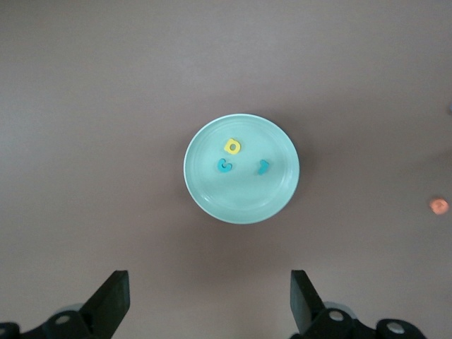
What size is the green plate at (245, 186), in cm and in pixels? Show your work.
True size ~ 19.6 cm
Opposite edges: (183, 168), (299, 168)
Size in pixels = 299 - 183 = 116 px
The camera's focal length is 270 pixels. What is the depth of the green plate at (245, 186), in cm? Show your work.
Depth = focal length * true size / size in pixels = 270 * 19.6 / 116 = 45.6 cm
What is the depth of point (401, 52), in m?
0.425
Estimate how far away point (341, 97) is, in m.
0.449
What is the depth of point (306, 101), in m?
0.452
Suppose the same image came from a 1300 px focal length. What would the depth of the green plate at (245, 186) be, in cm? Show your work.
Depth = focal length * true size / size in pixels = 1300 * 19.6 / 116 = 219.7 cm
